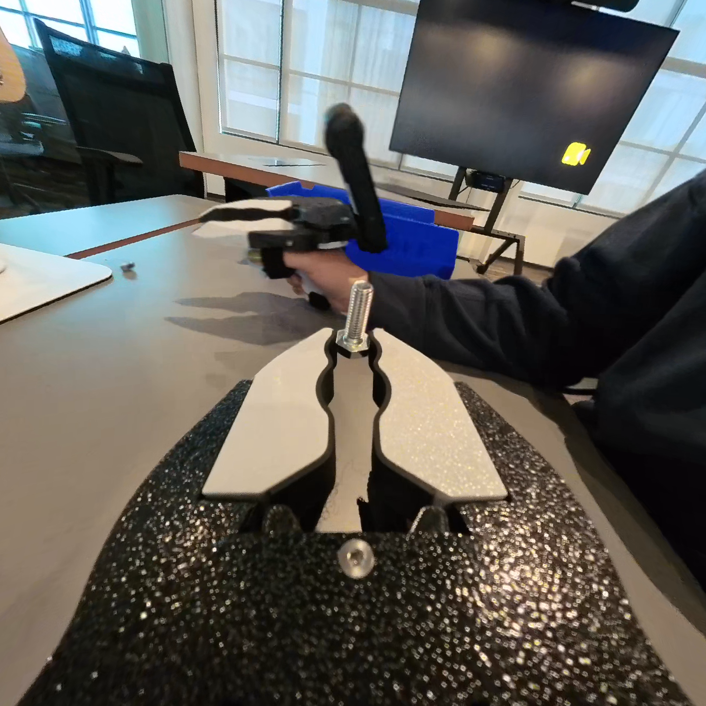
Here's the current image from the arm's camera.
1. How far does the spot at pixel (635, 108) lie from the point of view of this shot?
210.4cm
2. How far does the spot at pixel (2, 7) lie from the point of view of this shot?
323.4cm
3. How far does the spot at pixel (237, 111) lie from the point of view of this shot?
354.2cm
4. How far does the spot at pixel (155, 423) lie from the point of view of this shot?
19.4cm
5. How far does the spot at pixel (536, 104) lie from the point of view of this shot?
216.9cm
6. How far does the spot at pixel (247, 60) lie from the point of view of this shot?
328.6cm
